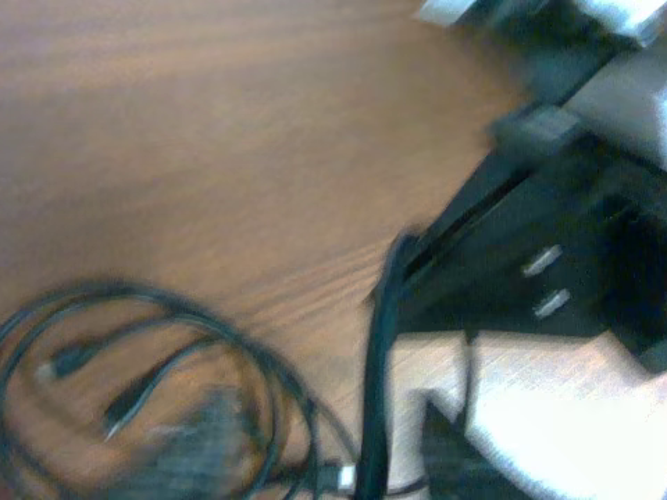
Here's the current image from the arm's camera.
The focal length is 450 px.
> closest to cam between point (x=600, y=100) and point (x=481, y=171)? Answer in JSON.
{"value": "point (x=600, y=100)"}
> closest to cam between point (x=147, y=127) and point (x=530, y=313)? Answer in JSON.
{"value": "point (x=530, y=313)"}
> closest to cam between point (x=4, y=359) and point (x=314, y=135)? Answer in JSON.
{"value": "point (x=4, y=359)"}
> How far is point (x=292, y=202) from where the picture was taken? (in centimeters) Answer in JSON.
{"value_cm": 42.0}
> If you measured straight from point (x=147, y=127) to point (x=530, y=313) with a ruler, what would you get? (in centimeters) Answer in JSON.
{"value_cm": 36.4}
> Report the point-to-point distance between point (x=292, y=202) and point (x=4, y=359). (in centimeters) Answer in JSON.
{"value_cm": 24.7}
